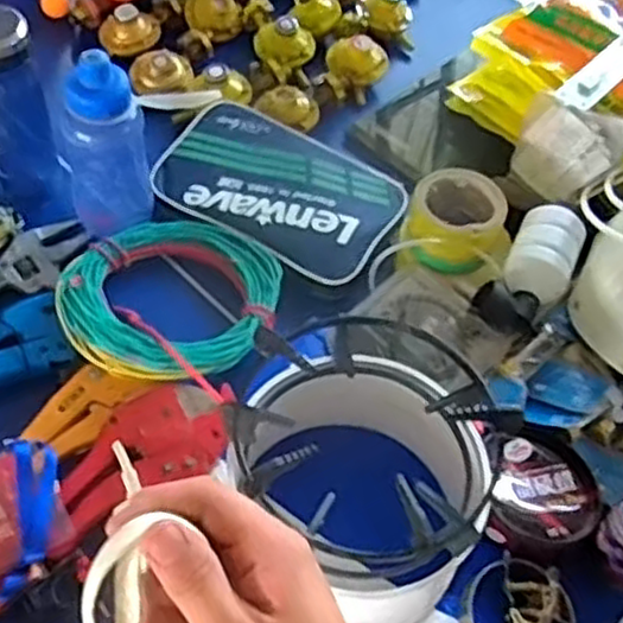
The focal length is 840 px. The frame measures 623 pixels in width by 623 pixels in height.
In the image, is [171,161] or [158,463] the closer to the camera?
[158,463]

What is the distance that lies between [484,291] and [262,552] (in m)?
0.571

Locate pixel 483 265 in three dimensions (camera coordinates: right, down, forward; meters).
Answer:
(0.185, -0.050, 0.910)

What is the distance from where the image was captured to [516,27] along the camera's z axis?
40.14 inches

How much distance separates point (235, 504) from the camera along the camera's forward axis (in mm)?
353

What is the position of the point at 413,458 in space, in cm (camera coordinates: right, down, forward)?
(10.0, 14.4, 83.5)

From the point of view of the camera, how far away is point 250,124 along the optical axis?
1030 millimetres

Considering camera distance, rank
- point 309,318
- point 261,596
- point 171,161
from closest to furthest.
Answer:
point 261,596
point 309,318
point 171,161

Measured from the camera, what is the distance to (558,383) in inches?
34.14

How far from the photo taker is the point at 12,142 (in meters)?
0.959

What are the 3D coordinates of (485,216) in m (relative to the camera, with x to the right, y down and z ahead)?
(0.192, -0.105, 0.933)

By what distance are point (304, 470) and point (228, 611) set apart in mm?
523

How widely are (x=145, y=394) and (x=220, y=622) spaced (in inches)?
19.54

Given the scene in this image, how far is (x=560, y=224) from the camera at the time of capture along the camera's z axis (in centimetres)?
90.3

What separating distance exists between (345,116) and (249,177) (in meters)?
0.199

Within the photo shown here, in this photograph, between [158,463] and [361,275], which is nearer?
[158,463]

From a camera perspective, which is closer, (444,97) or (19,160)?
(19,160)

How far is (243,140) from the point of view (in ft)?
3.323

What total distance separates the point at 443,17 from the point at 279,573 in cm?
105.8

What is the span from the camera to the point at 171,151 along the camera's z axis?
1.008 m

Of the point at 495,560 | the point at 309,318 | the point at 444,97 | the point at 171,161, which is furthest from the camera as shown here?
the point at 444,97

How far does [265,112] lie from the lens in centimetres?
104.9

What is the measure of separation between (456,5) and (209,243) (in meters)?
0.587
